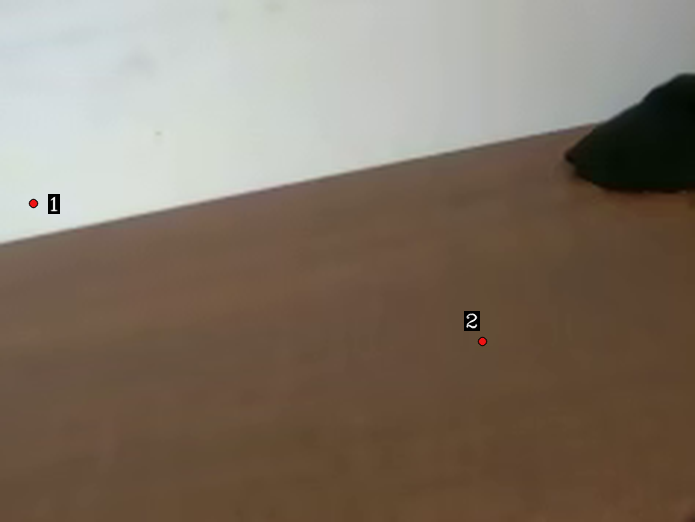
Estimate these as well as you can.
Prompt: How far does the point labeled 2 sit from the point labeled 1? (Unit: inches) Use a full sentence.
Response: Going straight from the point labeled 1 to the point labeled 2 covers 13.3 inches.

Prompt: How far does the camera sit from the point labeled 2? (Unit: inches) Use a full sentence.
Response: The camera sees the point labeled 2 at a depth of 17.0 inches.

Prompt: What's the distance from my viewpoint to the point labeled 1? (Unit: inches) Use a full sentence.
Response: The estimated depth of the point labeled 1 from the camera is 24.6 inches.

